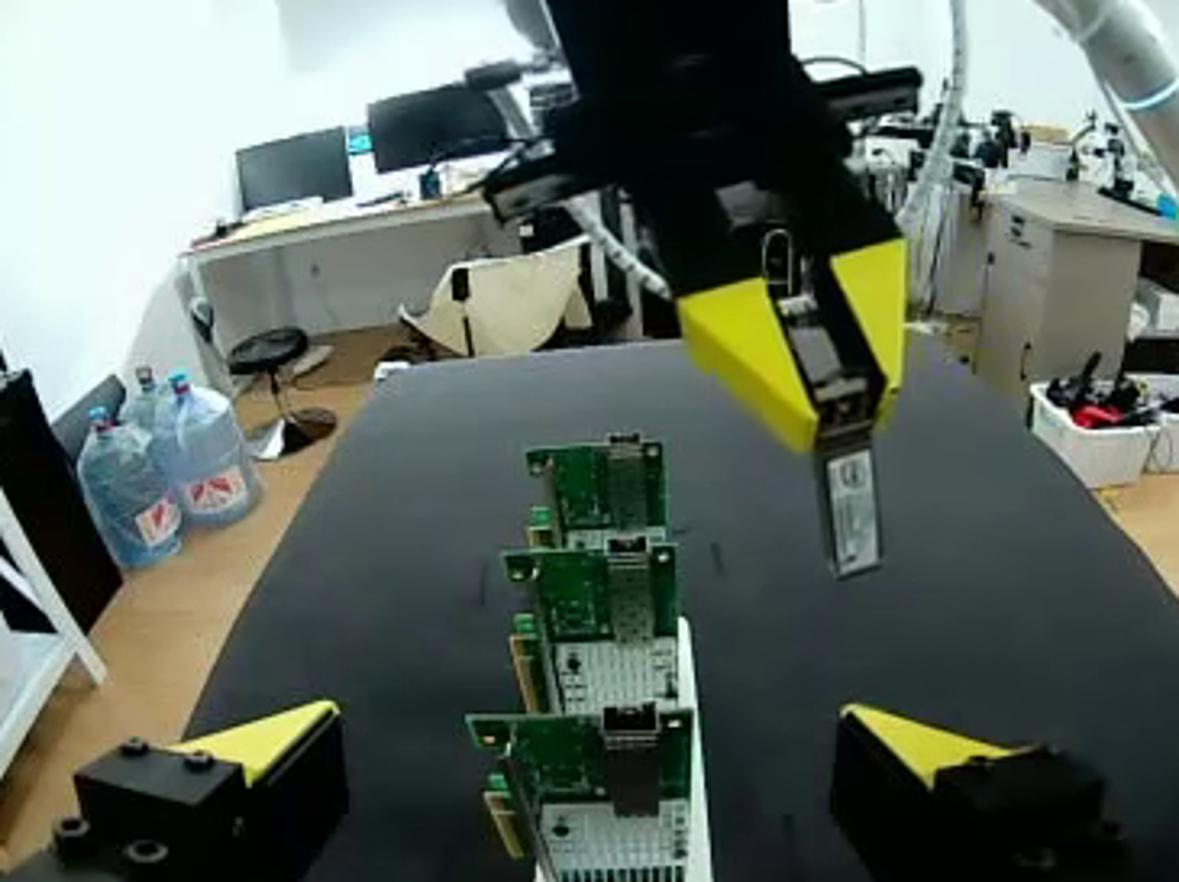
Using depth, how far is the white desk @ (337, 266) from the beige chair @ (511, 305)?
176.8 cm
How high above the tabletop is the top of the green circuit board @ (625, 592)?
15.1 cm
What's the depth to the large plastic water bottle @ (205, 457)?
178.4 cm
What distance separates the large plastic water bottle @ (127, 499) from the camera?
165.1 cm
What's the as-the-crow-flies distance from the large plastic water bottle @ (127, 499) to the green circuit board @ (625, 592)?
194.8 cm
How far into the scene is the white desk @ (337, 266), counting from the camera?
309.0 cm
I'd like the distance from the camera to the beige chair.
176.2 cm
